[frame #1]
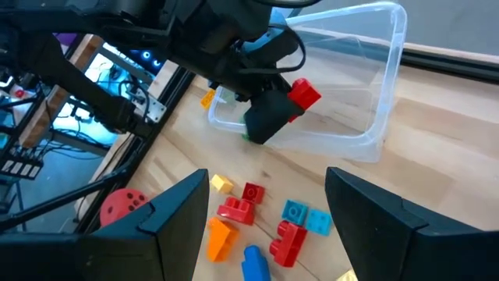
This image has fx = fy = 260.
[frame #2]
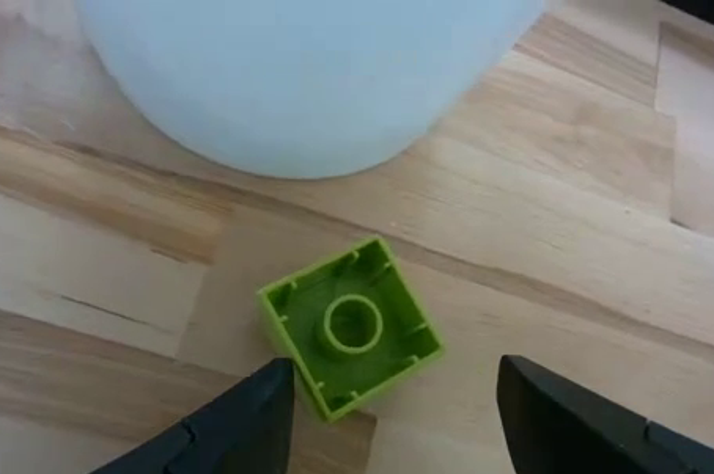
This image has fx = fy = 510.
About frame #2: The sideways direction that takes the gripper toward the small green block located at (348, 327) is left.
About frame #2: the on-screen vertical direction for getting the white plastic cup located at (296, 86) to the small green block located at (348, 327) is down
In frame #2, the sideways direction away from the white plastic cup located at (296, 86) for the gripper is right.
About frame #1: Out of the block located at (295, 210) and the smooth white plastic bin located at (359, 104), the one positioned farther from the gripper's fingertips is the smooth white plastic bin.
